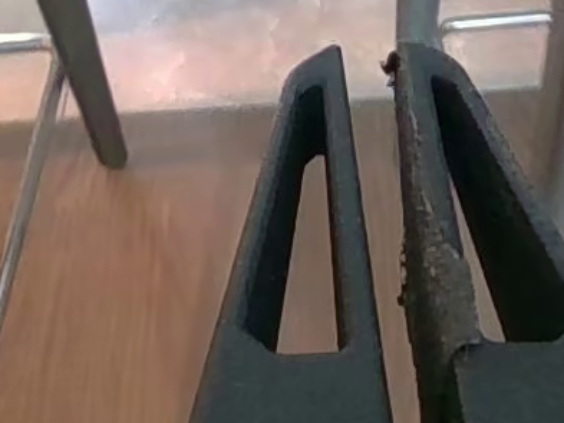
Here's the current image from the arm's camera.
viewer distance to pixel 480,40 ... 1067 millimetres
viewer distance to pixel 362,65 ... 1085 millimetres
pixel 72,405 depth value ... 812 millimetres
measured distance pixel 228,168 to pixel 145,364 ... 233 millimetres
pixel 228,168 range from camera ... 968 millimetres
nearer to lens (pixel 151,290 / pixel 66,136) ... pixel 151,290
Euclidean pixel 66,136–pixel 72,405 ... 320 millimetres
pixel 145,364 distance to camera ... 832 millimetres
